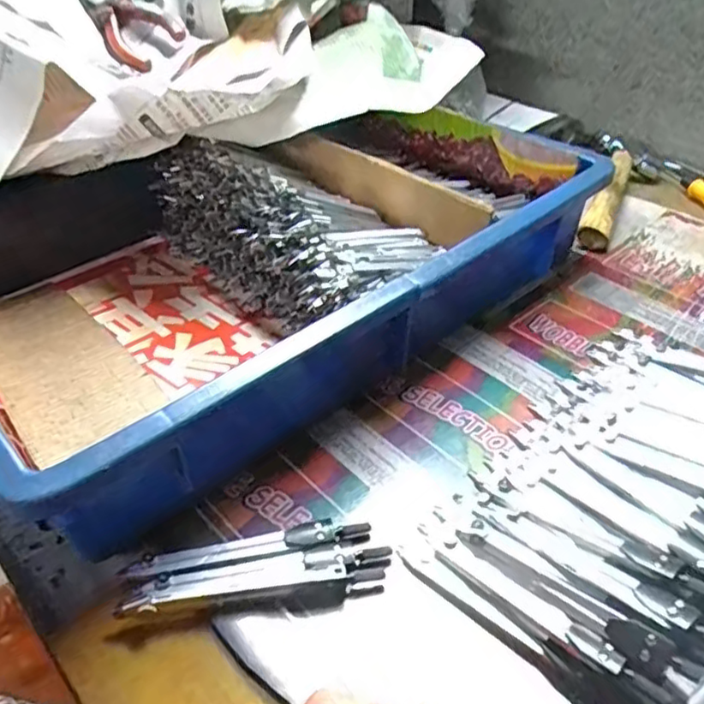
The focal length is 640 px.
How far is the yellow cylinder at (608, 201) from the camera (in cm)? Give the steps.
Opposite edges: (622, 149), (589, 250)
Real size ≈ 8.9 cm
Size in the image = √((622 − 589)² + (250 − 149)²) = 106 px
Distance from the camera = focal length × real size / size in the image = 640 × 8.9 / 106 = 53.7 cm
